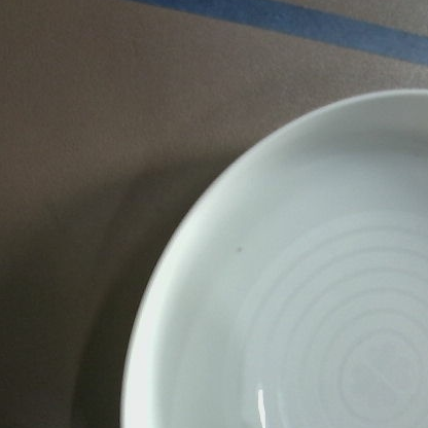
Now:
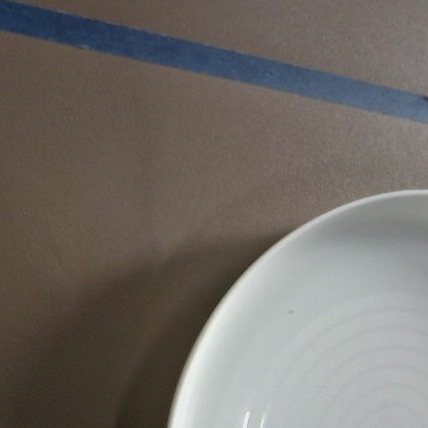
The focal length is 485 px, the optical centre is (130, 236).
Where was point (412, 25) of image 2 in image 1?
out of view
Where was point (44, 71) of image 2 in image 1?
[36, 14]
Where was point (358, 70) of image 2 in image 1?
[374, 13]
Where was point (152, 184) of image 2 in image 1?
[155, 136]
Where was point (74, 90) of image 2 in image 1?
[69, 34]
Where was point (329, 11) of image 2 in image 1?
out of view
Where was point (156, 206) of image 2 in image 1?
[160, 159]
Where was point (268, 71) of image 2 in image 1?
[277, 14]
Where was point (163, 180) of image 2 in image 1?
[166, 132]
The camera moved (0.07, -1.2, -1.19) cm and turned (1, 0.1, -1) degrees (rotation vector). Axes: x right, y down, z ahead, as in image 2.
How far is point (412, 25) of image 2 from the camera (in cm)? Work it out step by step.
In image 1: out of view, so can't triangulate
Depth ≈ 19.6 cm
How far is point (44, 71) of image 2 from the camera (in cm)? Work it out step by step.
In image 1: (36, 14)
Lens distortion: small
Corrected for the turn = (36, 14) rotated by (-1, -0.1, 1) degrees = (40, 22)
Shift in y = 22 - 71 = -49 px
Pixels from centre = 22 - 236 = -214 px
Depth = (focal length × move down - pixels from centre × move ahead) / shift = (485 × (-1.2) - (-214) × (-1.19)) / (-49) = (-582 - 254.66) / (-49) = -836.66 / (-49) = 17.1 cm
